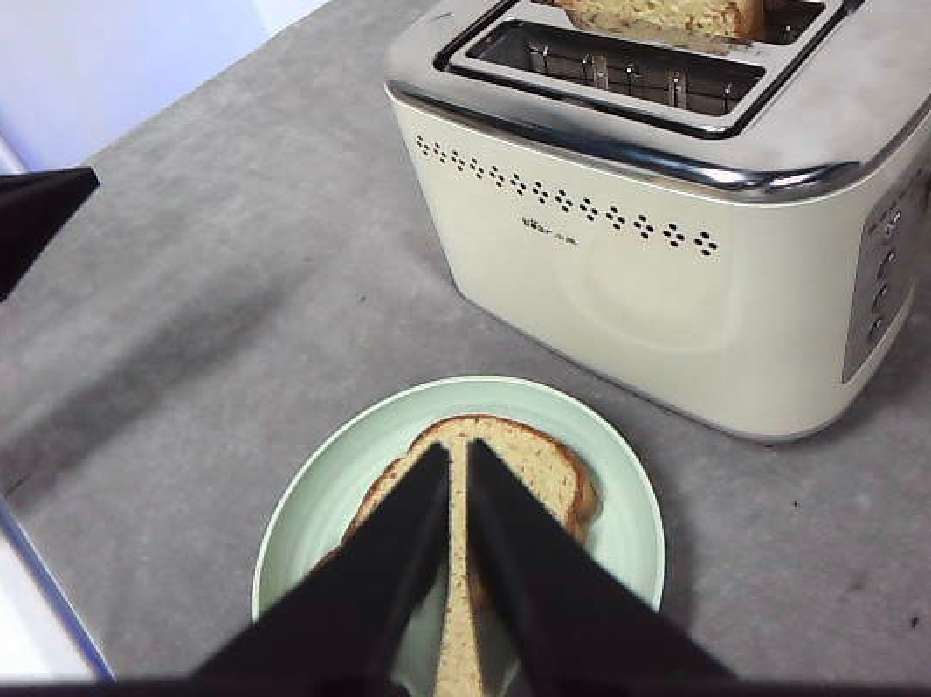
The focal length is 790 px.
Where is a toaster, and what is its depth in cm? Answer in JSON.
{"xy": [690, 212], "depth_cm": 30.3}
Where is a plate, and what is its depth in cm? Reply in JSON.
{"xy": [318, 505], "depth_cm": 43.7}
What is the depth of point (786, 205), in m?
0.281
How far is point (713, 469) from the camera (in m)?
0.400
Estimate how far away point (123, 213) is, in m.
0.706
